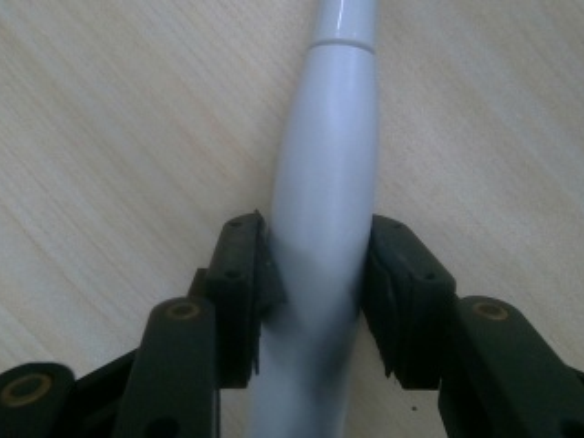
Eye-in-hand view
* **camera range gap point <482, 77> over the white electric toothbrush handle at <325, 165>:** 3.4 centimeters
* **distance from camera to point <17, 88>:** 11.3 centimeters
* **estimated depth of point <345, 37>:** 8.2 centimeters
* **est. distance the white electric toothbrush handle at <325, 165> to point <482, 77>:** 6.6 centimeters
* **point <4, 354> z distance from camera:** 12.1 centimeters
